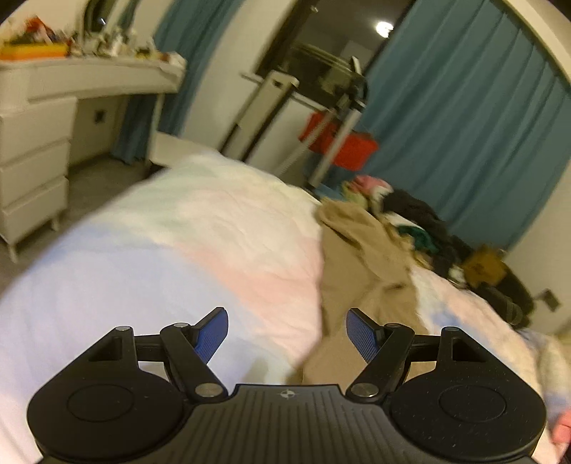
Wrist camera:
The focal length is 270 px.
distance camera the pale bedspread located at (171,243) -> About 12.1 in
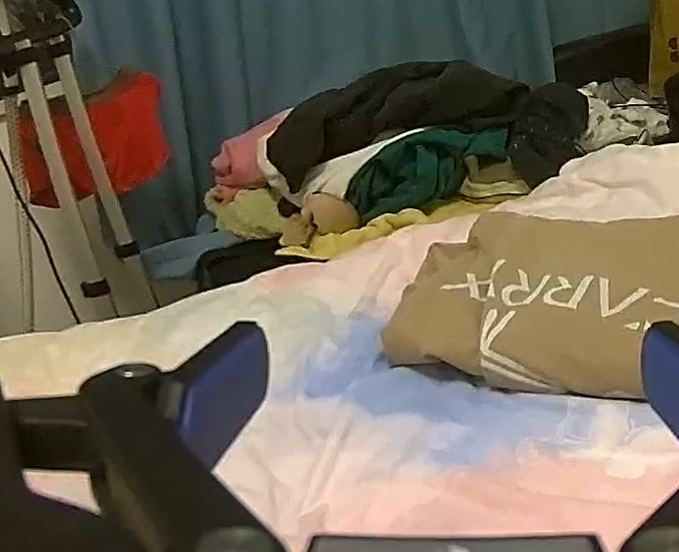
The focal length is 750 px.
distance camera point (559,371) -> About 18.1 in
